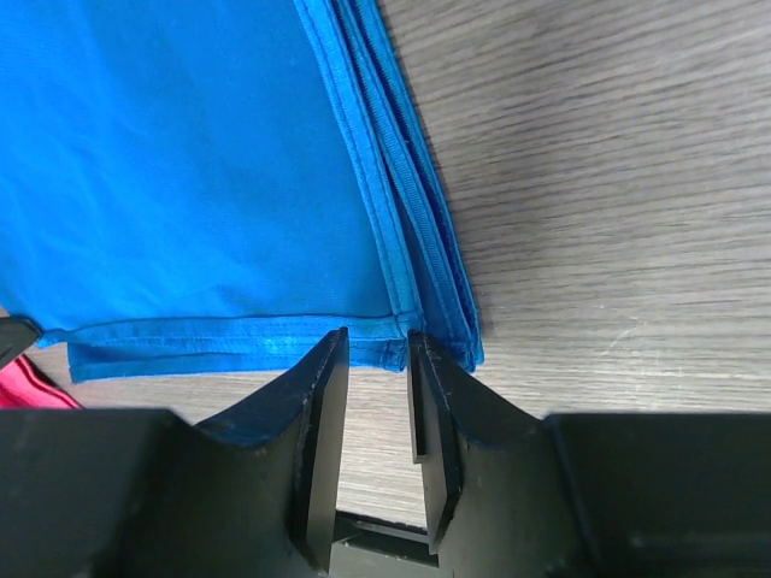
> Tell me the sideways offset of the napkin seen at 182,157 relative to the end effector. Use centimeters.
6.4 left
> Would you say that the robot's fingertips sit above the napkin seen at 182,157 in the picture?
no
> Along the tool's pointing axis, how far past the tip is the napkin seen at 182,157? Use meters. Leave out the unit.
0.048
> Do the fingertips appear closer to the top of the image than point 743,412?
yes
